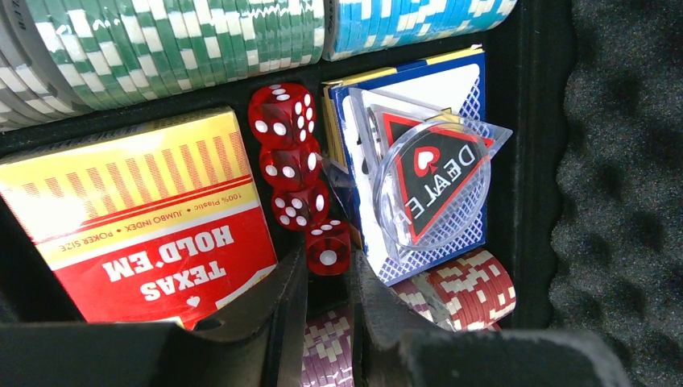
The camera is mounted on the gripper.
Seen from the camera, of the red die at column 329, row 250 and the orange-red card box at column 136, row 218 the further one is the red die.
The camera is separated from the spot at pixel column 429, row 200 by 0.13 m.
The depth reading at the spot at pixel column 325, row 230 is 0.14 m.
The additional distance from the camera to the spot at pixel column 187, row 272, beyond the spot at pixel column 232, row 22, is 0.03 m.
